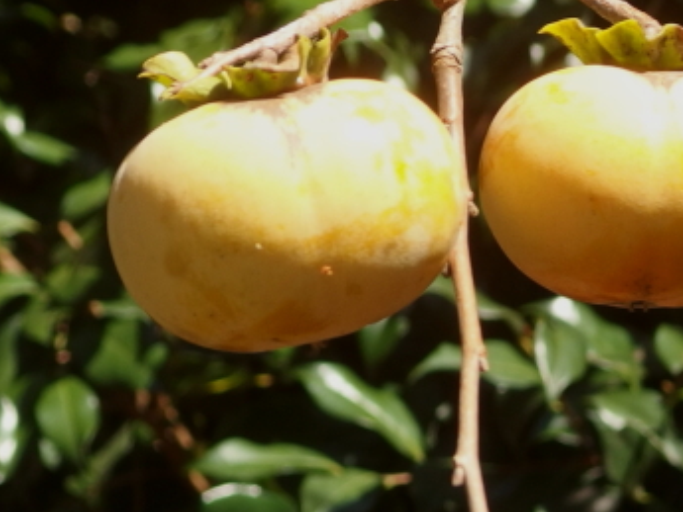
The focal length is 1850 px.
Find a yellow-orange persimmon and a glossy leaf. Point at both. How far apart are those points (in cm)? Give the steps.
Yellow-orange persimmon: at (288, 214), depth ≈ 37.5 cm
Glossy leaf: at (260, 461), depth ≈ 70.9 cm
Difference in the image plane ≈ 9.8 cm
Depth difference = 70.9 − 37.5 = 33.4 cm
Total distance = √(difference in the image plane² + depth difference²) = √(9.8² + 33.4²) = 34.8 cm
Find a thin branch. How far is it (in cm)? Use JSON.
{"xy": [331, 16], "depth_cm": 36.6}
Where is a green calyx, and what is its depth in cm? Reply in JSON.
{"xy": [652, 48], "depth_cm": 44.0}
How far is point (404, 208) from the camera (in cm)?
37.8
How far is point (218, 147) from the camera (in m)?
0.379
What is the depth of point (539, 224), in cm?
41.7
